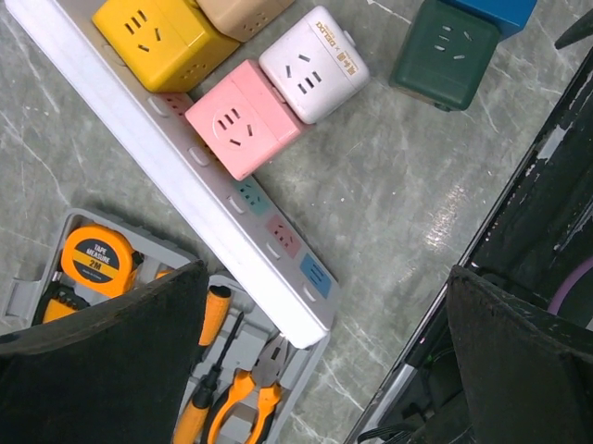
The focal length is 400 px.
fingertip distance (the pink cube at pixel (243, 119)) = 160 mm
depth reading for the yellow cube at pixel (161, 31) = 256 mm
the yellow cube at pixel (161, 31) left-right relation to gripper = left
left/right shift for the socket at pixel (258, 223) = 57 mm left
camera-to-socket at pixel (258, 223) distance = 295 mm
